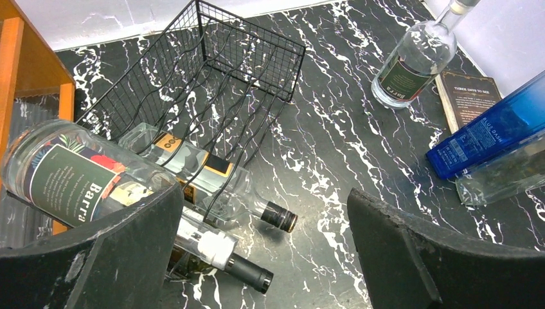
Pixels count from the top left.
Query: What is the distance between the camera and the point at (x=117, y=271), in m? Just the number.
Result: 0.086
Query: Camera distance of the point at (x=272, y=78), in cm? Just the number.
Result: 57.9
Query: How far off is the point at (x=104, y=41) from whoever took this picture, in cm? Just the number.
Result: 57.5
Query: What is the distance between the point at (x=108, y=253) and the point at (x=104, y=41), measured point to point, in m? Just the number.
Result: 0.635
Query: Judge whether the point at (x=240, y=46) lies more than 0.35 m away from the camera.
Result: Yes
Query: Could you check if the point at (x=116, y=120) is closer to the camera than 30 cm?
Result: No
